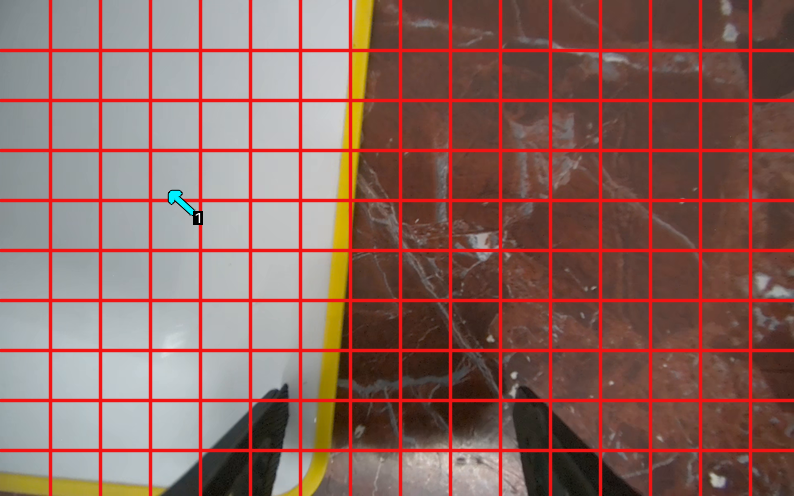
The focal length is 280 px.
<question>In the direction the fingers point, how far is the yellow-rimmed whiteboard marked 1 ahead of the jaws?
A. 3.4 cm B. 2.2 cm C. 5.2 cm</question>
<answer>A</answer>
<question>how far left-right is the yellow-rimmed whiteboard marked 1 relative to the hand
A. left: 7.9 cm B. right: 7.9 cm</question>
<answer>A</answer>
